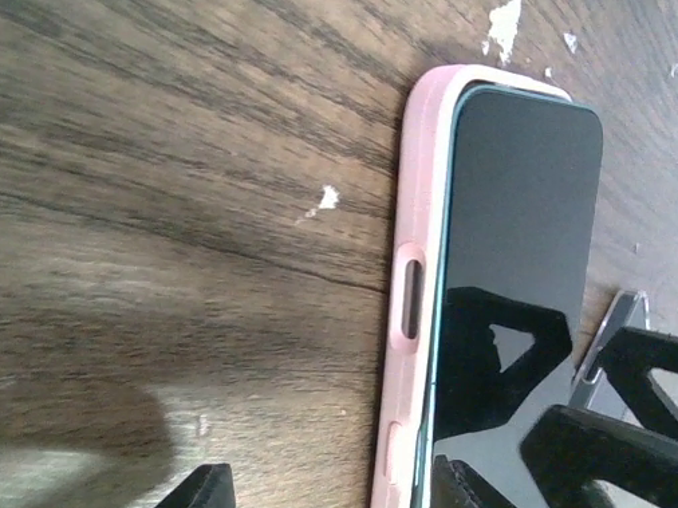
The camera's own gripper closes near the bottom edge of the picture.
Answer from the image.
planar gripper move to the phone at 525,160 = Right 2.0 inches; up 1.9 inches.
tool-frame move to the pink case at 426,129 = Right 0.8 inches; up 2.3 inches; forward 1.9 inches.
